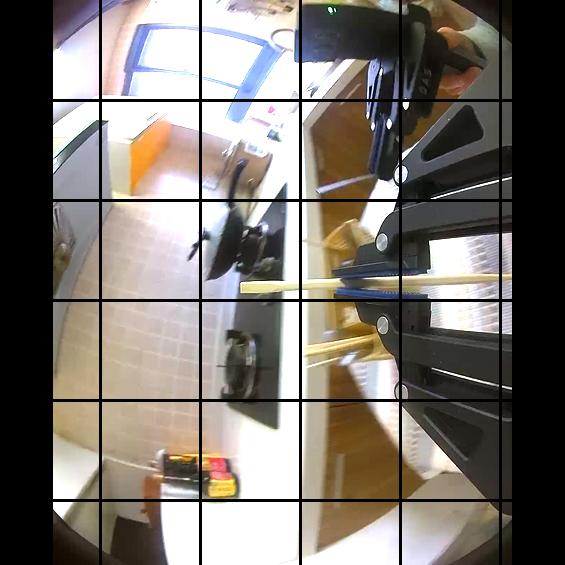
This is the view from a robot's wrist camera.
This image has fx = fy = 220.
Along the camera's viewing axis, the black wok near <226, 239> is 64.1 cm out.
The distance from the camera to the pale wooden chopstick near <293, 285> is 13.4 cm.
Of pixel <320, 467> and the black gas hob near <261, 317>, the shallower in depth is pixel <320, 467>.
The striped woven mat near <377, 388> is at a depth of 32.8 cm.
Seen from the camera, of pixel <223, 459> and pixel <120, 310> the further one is pixel <120, 310>.
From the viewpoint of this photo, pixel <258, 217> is 92.0 cm away.
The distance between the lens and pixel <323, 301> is 42.9 cm.
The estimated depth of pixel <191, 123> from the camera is 103.8 cm.
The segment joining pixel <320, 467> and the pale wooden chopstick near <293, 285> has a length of 36.6 cm.
